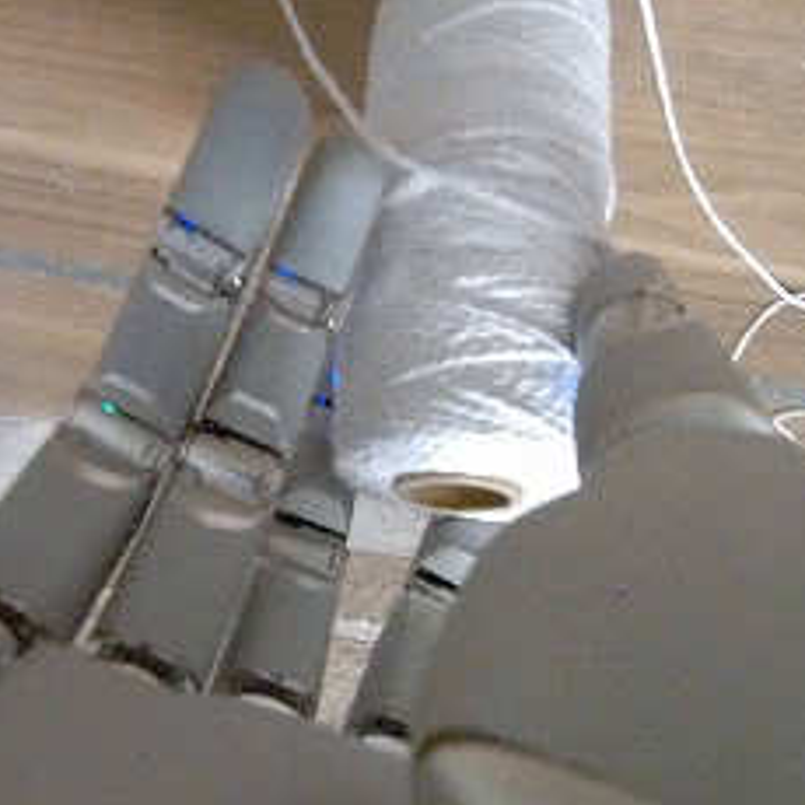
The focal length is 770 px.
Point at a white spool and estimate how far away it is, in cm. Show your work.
Position in the image: (491, 29)
Endpoints: (383, 204), (598, 227)
Size in the image = √((598 - 383)² + (227 - 204)²) = 216 px
Real size ≈ 3.0 cm
Distance from the camera = focal length × real size / size in the image = 770 × 3.0 / 216 = 10.7 cm
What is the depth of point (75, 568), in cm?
9.6
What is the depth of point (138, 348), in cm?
10.4
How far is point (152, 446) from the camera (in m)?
0.10
